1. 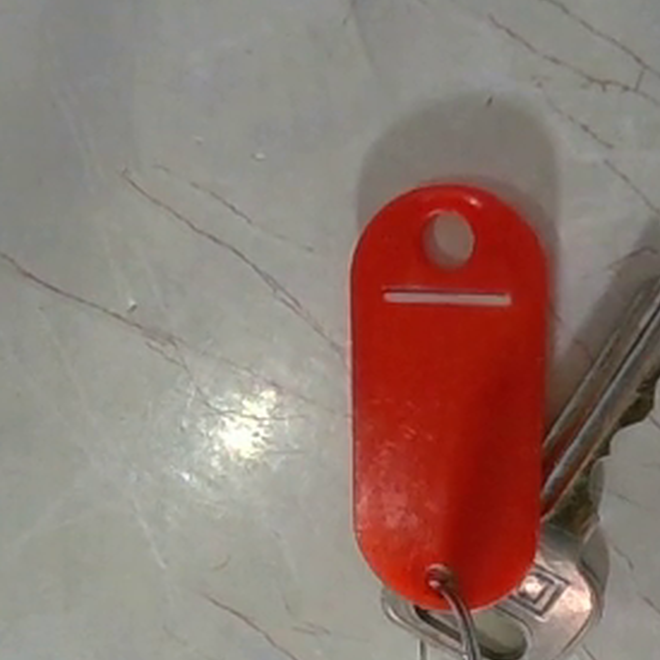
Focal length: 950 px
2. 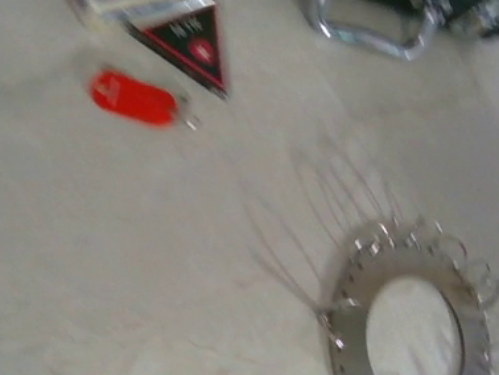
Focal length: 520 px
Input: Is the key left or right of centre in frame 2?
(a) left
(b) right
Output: a
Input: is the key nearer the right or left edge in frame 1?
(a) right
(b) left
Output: a
